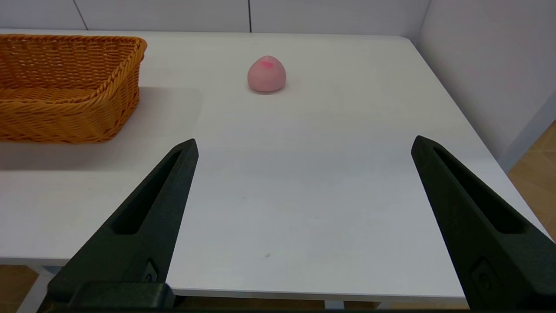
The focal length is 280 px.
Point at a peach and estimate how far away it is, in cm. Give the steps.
Location: (267, 74)
Endpoints: (247, 74), (285, 74)
Apparent span = 285 − 247 = 38 px
Actual span ≈ 6.3 cm
Depth = focal length × actual span / apparent span = 280 × 6.3 / 38 = 46.4 cm
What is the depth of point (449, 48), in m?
0.523
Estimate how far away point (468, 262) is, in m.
0.085
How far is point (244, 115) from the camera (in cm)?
43.0
